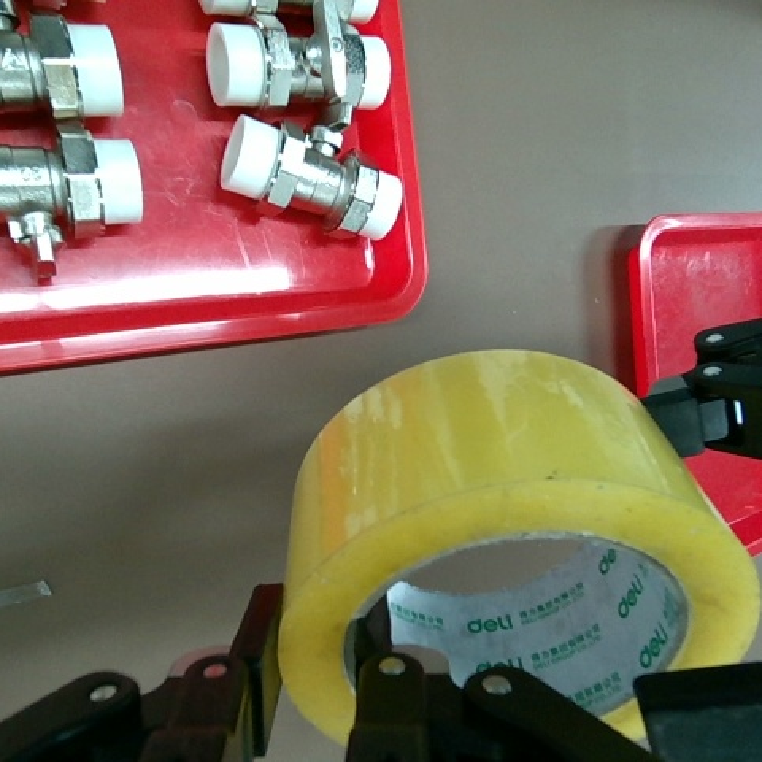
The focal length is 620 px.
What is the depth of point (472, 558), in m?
0.475
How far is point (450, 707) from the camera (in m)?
0.112
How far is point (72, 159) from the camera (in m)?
0.282
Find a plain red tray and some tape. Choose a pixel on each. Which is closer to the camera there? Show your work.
Plain red tray: at (207, 273), depth ≈ 36.7 cm
Tape: at (478, 448), depth ≈ 12.3 cm
Depths: 12.3 < 36.7
Closer: tape
